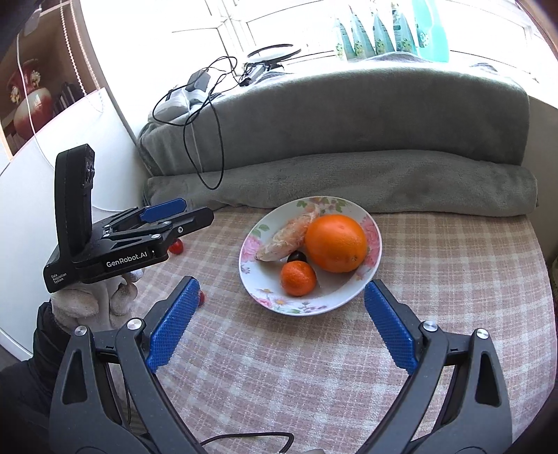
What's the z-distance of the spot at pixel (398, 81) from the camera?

20.2 cm.

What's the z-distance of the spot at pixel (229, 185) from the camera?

37.4 cm.

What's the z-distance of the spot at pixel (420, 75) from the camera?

18.3 cm.

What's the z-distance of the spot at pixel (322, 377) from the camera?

16.7 cm.

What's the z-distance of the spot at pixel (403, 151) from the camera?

25.9 cm.

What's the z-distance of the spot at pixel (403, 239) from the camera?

25.3 cm.

